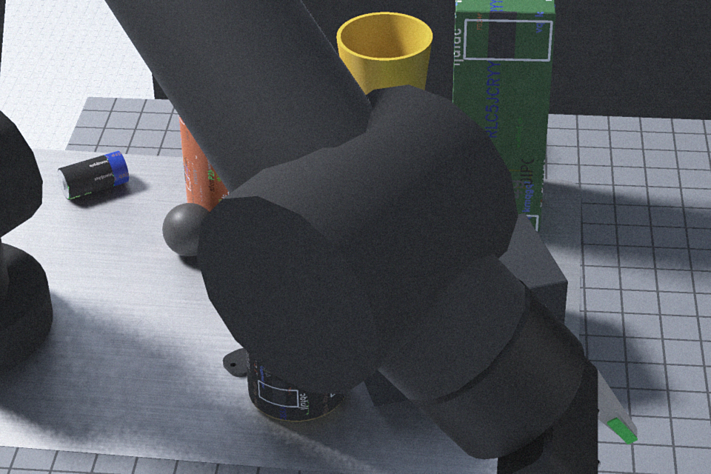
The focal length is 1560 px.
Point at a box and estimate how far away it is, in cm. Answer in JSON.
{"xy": [508, 84], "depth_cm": 110.5}
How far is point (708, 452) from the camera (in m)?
0.994
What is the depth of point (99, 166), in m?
1.216
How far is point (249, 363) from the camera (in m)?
1.009
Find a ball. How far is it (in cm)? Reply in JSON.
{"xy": [184, 228], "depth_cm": 113.6}
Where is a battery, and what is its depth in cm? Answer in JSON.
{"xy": [93, 175], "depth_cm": 121.3}
